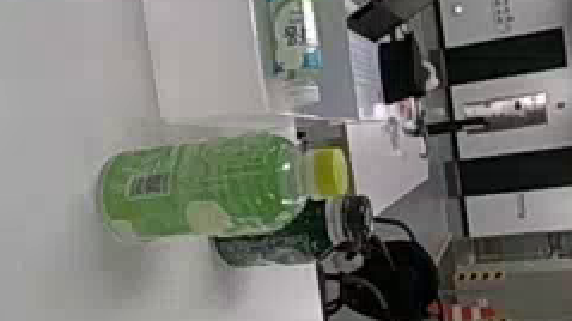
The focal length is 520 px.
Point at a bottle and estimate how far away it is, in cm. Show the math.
Pixel: (223, 188)
Opposite edges: (99, 199), (349, 174)
Size in pixels = √((349 − 99)² + (199 − 174)²) = 251 px
Physical size ≈ 15.5 cm
Depth = focal length × physical size ÷ size in pixels = 520 × 15.5 ÷ 251 = 32.1 cm
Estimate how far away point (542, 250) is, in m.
8.855
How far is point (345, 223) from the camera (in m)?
0.427
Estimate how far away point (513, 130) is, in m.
8.358
